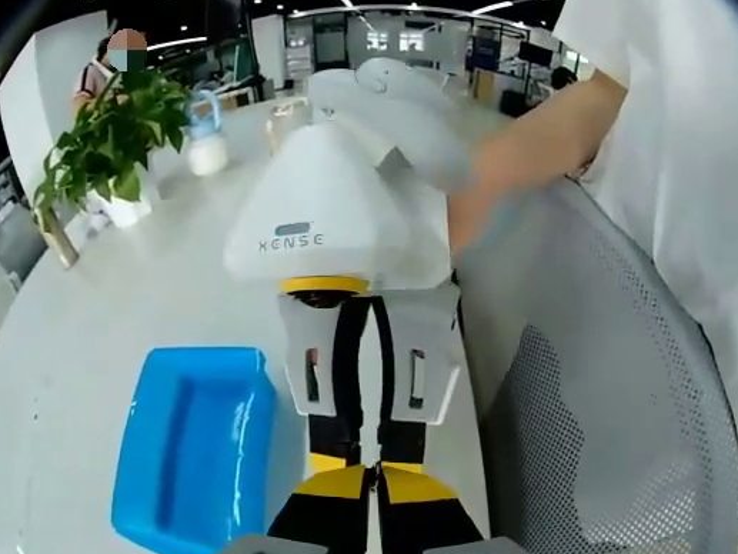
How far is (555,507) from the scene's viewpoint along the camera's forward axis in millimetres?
148

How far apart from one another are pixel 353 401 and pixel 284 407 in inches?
4.69

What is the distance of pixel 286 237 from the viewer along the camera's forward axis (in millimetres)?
74

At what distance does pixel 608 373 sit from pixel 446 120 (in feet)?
0.73

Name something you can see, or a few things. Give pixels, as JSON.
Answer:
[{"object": "mesh chair", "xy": [604, 434]}]

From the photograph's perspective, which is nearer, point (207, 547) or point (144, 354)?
point (207, 547)

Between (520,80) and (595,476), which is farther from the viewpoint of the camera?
(520,80)

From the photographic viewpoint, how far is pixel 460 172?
0.250 ft

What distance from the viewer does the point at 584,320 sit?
0.20 meters

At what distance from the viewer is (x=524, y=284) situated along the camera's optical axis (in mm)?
269

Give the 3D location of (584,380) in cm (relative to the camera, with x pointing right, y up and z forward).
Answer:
(17.7, -7.8, 18.9)

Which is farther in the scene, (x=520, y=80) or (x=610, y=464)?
(x=520, y=80)

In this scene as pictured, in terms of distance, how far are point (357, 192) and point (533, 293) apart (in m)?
0.24

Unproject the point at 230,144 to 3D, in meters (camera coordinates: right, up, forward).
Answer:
(-0.410, 0.408, 0.773)

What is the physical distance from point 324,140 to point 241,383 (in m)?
0.24

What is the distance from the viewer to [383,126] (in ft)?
0.24

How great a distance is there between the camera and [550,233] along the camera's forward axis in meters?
0.24

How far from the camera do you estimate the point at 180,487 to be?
0.17 meters
